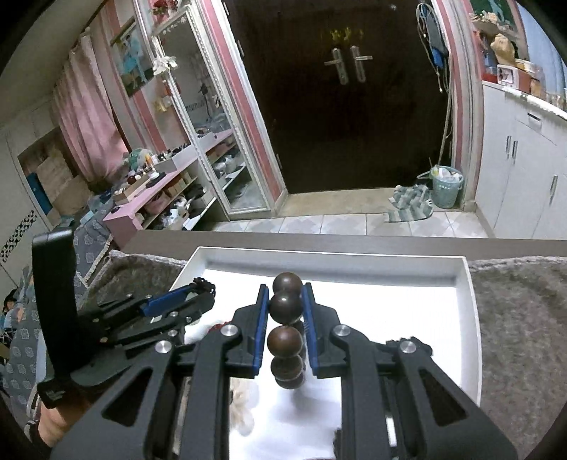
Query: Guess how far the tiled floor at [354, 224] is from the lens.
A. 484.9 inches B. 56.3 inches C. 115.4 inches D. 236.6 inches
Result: B
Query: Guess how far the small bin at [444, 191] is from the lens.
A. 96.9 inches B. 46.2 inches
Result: B
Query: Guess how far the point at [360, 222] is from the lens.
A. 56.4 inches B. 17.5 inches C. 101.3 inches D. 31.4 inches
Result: A
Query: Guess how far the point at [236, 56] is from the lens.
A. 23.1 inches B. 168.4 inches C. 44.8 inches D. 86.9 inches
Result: C
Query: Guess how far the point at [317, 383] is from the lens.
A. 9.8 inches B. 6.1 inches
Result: B
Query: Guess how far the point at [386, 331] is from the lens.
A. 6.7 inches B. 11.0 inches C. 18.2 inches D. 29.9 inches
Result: A
